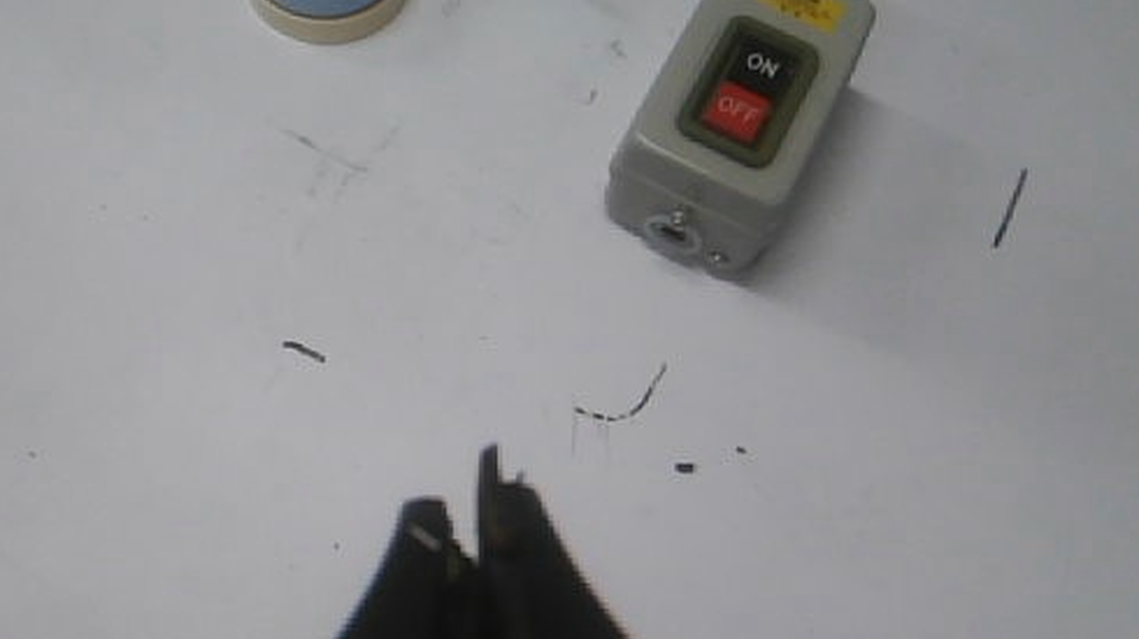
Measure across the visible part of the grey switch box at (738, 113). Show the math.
Real span ≈ 5.4 cm
Edge pixels: (658, 76), (812, 148)
Span in pixels = √((812 - 658)² + (148 - 76)²) = 170 px
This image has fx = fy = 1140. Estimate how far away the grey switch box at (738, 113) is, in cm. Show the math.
Distance = focal length · real span / span in pixels = 1140 · 5.4 / 170 = 36.2 cm
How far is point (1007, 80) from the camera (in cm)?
44.7
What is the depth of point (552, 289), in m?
0.40
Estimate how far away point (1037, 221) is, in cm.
41.9
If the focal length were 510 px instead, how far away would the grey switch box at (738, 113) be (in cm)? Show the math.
Distance = focal length · real span / span in pixels = 510 · 5.4 / 170 = 16.2 cm
